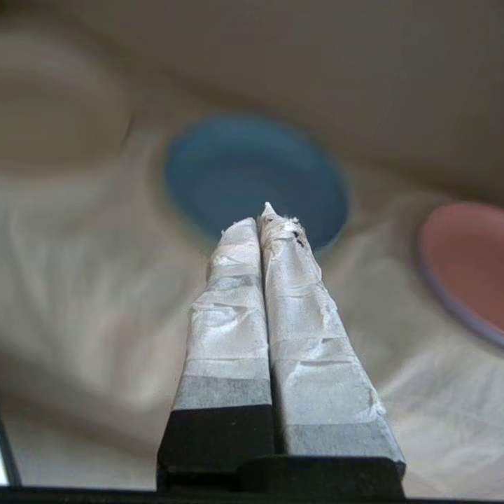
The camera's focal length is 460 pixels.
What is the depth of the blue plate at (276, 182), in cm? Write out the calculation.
Physical span ≈ 19.0 cm
Endpoints: (165, 169), (345, 191)
Span in the image = √((345 - 165)² + (191 - 169)²) = 181 px
Depth = focal length × physical span / span in the image = 460 × 19.0 / 181 = 48.3 cm
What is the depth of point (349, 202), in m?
0.462
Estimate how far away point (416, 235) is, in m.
0.489
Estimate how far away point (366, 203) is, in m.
0.506
